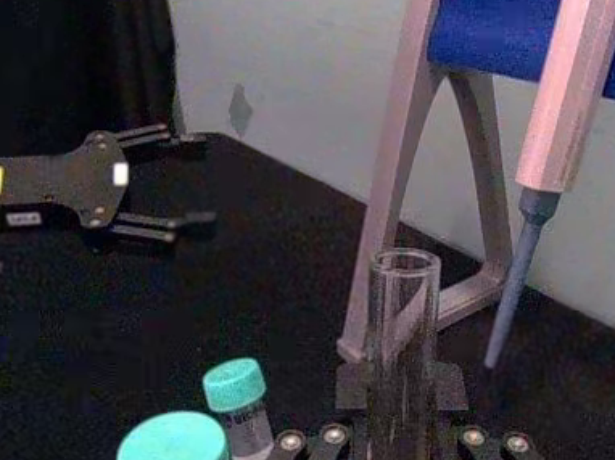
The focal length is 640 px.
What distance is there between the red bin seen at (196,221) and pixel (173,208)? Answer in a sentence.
The camera can't see the red bin from here.
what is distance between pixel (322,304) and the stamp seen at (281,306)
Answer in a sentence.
I can't find the stamp in this picture.
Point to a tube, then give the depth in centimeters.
(403,341), 14.1 centimetres
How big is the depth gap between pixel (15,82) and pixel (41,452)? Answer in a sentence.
The gap is 55.7 centimetres.
